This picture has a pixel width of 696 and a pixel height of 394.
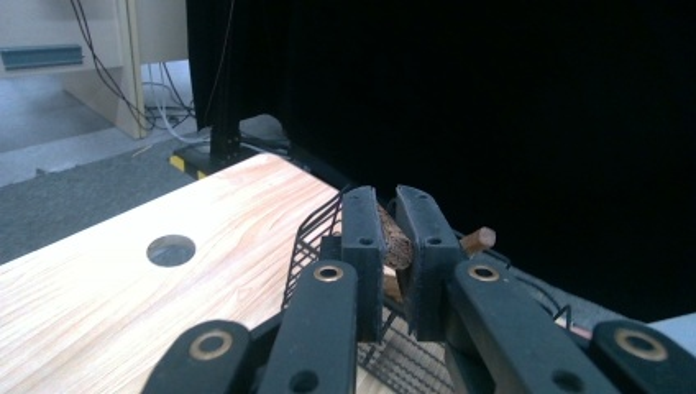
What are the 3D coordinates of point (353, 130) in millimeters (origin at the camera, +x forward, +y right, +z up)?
(1372, 19, 255)

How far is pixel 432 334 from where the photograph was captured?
8.2 cm

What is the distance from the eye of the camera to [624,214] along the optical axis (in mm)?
938

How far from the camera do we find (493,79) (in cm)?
102.4

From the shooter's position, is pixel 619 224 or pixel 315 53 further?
pixel 315 53

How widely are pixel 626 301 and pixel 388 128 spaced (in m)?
0.89

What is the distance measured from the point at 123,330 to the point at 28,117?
1.70 meters

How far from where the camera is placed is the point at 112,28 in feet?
4.10

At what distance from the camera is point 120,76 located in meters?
1.39

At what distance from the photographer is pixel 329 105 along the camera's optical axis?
1408 mm

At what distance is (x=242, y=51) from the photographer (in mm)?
1341

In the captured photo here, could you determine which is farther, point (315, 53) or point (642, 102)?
point (315, 53)

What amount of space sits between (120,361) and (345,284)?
0.32 metres

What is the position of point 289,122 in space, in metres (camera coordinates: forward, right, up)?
(1.560, -0.259, 0.326)

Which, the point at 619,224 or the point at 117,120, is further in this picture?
the point at 117,120

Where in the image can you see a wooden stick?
(394, 238)

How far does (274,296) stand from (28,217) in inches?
45.45

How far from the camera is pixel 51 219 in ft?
3.62
